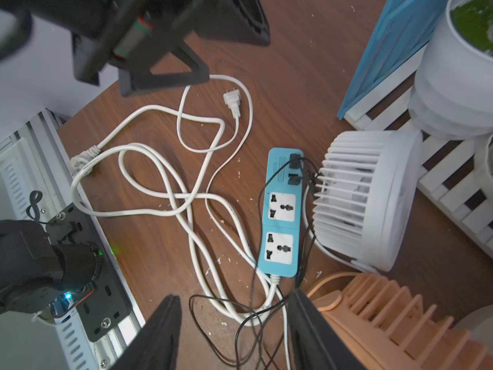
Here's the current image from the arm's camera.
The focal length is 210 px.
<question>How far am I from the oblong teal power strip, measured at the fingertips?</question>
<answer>0.183 metres</answer>
